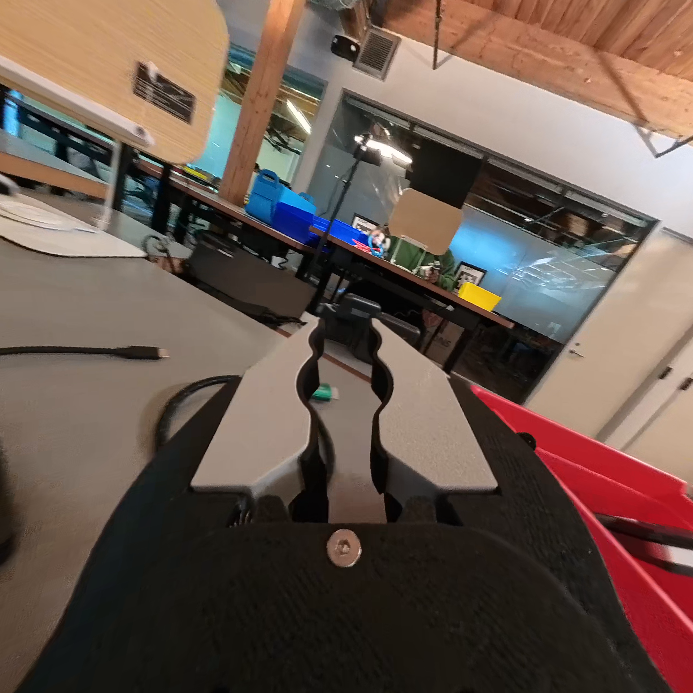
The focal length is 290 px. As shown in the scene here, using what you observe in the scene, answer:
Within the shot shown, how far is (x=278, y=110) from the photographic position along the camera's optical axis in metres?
3.743

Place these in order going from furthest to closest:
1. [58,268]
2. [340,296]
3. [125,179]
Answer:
[340,296], [125,179], [58,268]

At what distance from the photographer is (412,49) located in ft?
10.368

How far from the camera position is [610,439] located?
11.468 ft

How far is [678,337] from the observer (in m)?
3.184

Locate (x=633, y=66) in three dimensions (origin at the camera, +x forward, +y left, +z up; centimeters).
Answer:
(270.0, -266.6, 260.2)

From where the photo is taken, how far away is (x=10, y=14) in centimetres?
31.1

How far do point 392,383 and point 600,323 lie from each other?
4.354 meters

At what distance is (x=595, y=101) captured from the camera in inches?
111.60

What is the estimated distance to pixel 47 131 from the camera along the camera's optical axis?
1.995 m

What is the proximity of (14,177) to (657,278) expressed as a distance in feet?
15.563

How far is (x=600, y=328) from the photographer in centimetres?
334.1

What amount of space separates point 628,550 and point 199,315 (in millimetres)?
433

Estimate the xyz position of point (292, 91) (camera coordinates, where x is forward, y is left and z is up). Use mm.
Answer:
(3645, 676, 3197)

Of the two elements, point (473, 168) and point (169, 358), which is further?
point (473, 168)

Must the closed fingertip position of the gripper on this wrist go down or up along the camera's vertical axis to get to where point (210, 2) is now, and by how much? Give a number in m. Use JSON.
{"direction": "up", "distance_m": 0.463}

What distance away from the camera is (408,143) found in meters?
3.527

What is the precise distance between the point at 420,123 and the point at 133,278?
3977 mm

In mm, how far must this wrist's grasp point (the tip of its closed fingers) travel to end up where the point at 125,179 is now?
800

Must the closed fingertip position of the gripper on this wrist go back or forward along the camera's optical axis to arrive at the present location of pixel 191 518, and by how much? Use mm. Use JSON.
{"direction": "back", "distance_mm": 95}

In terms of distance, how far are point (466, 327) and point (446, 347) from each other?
245.9 centimetres

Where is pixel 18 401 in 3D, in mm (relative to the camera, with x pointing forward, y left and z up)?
(165, 187, -32)

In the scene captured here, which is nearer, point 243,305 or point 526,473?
point 526,473

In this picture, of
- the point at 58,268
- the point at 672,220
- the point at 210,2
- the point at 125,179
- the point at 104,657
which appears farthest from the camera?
the point at 672,220

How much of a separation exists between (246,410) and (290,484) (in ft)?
0.080

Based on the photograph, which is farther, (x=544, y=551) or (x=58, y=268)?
(x=58, y=268)

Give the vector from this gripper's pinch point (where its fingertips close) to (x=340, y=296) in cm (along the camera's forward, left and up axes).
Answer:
(179.4, 4.0, 32.1)
